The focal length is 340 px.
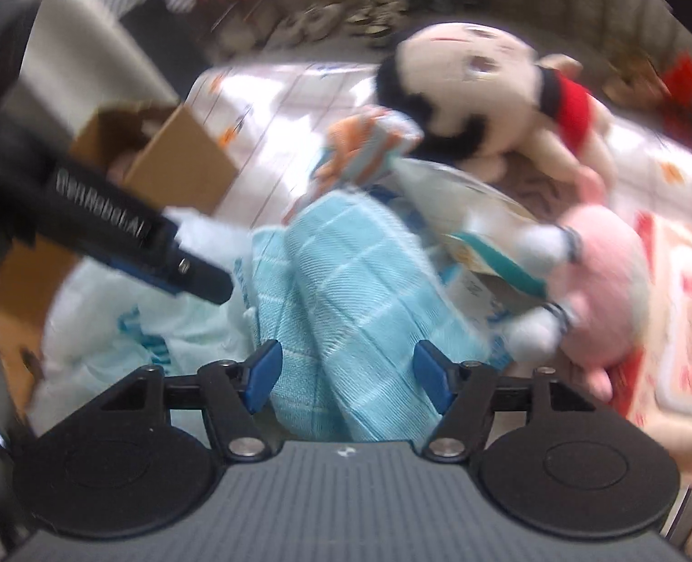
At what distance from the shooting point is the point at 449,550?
0.033 m

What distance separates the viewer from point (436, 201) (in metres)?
0.203

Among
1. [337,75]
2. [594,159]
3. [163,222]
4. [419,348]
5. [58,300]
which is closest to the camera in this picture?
[163,222]

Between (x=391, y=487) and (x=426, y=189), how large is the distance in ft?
0.605

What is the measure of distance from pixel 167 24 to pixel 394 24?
83.8cm

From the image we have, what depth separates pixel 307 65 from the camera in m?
0.395

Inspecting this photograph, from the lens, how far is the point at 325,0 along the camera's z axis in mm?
1229

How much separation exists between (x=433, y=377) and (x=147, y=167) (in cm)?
29.9

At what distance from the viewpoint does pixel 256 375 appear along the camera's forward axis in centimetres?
10.0

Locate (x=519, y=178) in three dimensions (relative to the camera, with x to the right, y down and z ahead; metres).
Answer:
(0.152, -0.089, 0.262)

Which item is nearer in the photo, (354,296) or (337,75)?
(354,296)

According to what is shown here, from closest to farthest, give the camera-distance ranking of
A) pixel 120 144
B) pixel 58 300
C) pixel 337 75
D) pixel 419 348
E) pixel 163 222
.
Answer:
pixel 163 222, pixel 419 348, pixel 58 300, pixel 337 75, pixel 120 144

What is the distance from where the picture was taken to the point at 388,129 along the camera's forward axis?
0.197 m

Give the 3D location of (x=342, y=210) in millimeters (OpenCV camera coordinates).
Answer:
(-2, -37, 178)

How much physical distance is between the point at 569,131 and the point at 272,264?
0.777ft

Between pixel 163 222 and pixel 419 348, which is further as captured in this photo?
pixel 419 348

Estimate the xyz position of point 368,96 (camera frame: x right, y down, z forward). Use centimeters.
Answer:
(2.5, -20.4, 33.9)

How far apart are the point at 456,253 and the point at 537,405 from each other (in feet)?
0.493

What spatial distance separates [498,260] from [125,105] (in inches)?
18.15

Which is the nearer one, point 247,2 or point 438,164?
point 438,164

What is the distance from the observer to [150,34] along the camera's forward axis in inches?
30.58

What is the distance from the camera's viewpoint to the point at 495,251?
6.88 inches

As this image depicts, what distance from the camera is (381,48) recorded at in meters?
1.042
